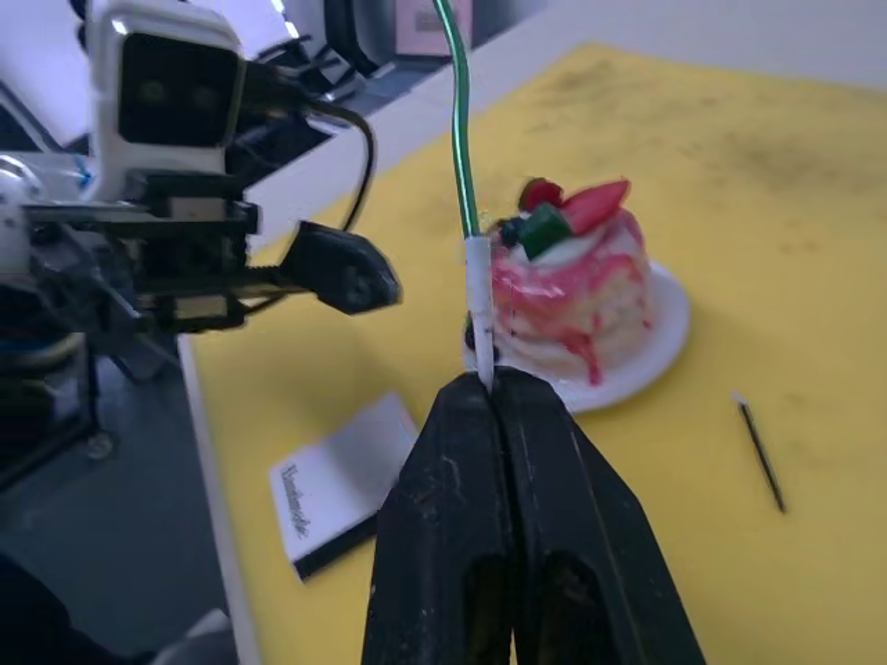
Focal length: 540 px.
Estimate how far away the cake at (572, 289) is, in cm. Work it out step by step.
True size ≈ 8.6 cm
Endpoints: (570, 197), (575, 377)
Size in the image = √((575 − 570)² + (377 − 197)²) = 180 px
Distance from the camera = focal length × true size ÷ size in the image = 540 × 8.6 ÷ 180 = 25.8 cm
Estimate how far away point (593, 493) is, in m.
0.07
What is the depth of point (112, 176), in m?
0.20
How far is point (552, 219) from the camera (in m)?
0.24
